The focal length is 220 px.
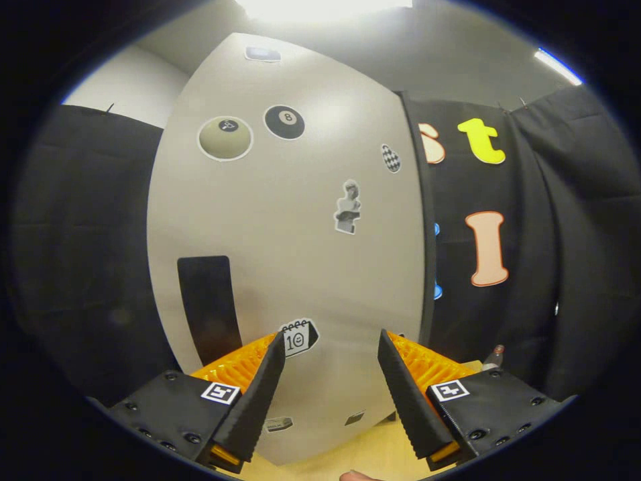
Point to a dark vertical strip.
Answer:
(209,308)

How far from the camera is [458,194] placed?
0.860 m

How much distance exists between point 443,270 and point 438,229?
21.1 centimetres

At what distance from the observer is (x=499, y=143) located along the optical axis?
0.772m

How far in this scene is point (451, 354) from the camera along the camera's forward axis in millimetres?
829

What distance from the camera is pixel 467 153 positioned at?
845 mm

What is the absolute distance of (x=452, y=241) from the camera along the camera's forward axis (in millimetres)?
863

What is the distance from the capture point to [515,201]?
74.7 centimetres

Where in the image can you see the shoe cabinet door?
(288, 253)

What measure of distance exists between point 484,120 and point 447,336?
1377 millimetres

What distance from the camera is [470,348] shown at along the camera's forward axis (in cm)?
79.7

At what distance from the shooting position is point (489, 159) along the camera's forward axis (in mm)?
802

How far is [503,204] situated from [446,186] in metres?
0.323

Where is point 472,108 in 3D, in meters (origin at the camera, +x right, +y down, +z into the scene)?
(0.866, -0.916, 0.818)

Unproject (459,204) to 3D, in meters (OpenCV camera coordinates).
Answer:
(0.637, -0.196, 0.858)

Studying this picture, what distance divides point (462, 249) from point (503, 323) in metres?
0.525
